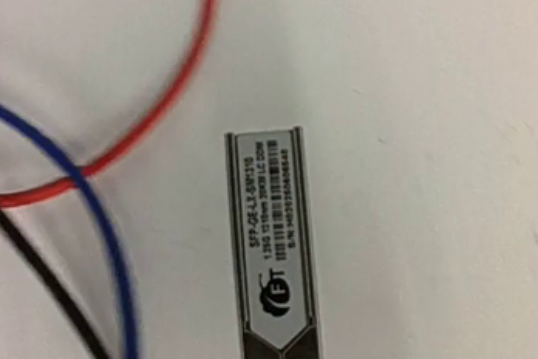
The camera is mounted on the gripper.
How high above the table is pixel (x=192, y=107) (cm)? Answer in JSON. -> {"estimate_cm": 0.0}
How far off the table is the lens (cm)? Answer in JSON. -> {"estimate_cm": 20.7}
